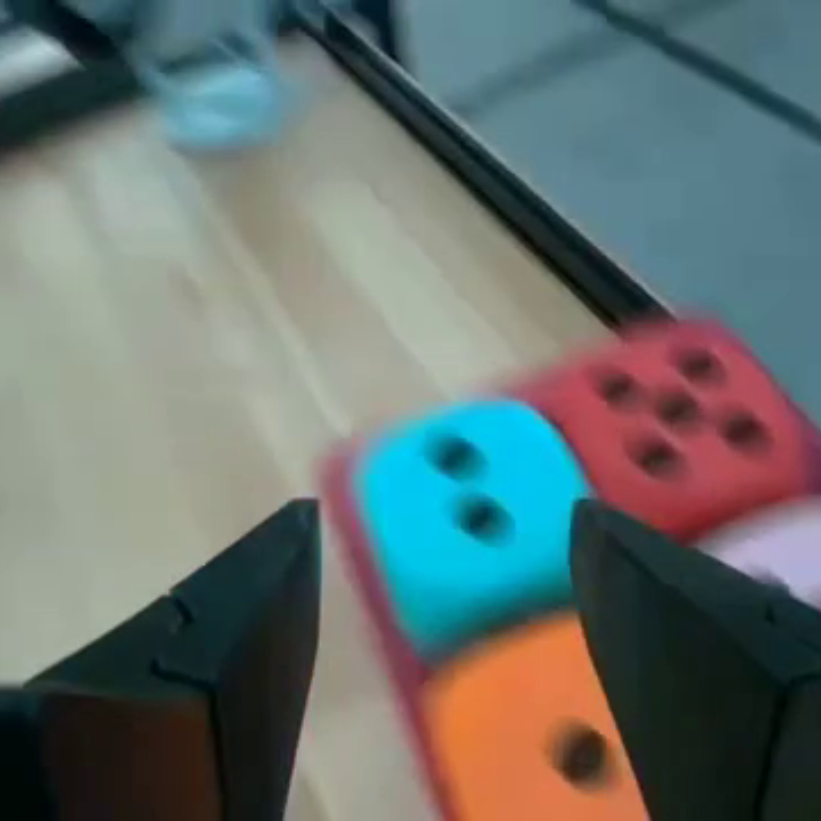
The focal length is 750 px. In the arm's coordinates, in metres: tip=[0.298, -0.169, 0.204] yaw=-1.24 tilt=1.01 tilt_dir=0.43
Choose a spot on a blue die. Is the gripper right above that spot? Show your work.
Blue die: at (470, 486)
Where the gripper would land: (495, 745)
Offset right in the picture ~ -0.001 m
Offset up in the picture ~ 0.084 m
Picture right, in the arm's axes = (cos(yaw), sin(yaw)) = (cos(-1.24), sin(-1.24)) = (0.325, -0.946)
Picture up, in the arm's axes = (-sin(yaw), cos(yaw)) = (0.946, 0.325)
Move = offset right * picture right + offset up * picture up = -0.001 * (0.325, -0.946) + 0.084 * (0.946, 0.325) = (0.079, 0.028) m
Target = tip + move = (0.298, -0.169) + (0.079, 0.028) = (0.377, -0.141) m
Length of the move = sqrt(0.079**2 + 0.028**2) = 0.084 m
Lined up (within 0.02 m)? 0.084 >= 0.02, so no
